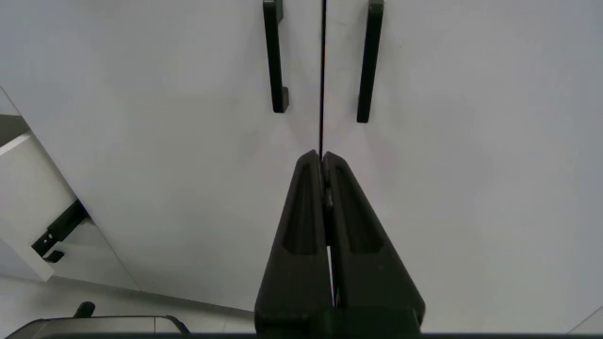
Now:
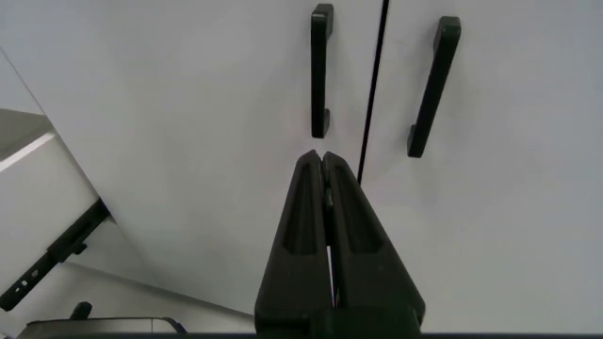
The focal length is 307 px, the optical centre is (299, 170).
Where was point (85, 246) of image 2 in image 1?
[62, 253]
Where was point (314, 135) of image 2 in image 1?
[275, 110]
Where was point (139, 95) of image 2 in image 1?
[114, 87]
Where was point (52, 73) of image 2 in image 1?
[28, 72]
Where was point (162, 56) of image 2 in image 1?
[134, 48]
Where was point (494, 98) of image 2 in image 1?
[421, 66]
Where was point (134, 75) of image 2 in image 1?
[108, 68]
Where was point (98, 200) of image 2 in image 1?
[75, 201]
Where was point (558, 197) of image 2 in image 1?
[487, 152]
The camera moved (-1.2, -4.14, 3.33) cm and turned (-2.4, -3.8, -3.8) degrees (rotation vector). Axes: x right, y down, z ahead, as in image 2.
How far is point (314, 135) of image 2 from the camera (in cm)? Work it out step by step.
Same point in image 1: (275, 110)
Lens distortion: small
Without the rotation = (275, 110) rotated by (2.4, 3.8, 3.8) degrees = (300, 96)
Disparity in y = 96 − 135 = -39 px
Pixels from centre = 96 − 170 = -74 px
Depth = (focal length × move down − pixels from centre × move ahead) / disparity = (307 × (-4.14) − (-74) × 3.33) / (-39) = (-1270.98 − (-246.42)) / (-39) = -1024.56 / (-39) = 26.3 cm
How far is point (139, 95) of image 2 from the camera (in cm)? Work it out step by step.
Same point in image 1: (114, 87)
Lens distortion: small
Without the rotation = (114, 87) rotated by (2.4, 3.8, 3.8) degrees = (145, 65)
Disparity in y = 65 − 95 = -30 px
Pixels from centre = 65 − 170 = -105 px
Depth = (focal length × move down − pixels from centre × move ahead) / disparity = (307 × (-4.14) − (-105) × 3.33) / (-30) = (-1270.98 − (-349.65)) / (-30) = -921.33 / (-30) = 30.7 cm
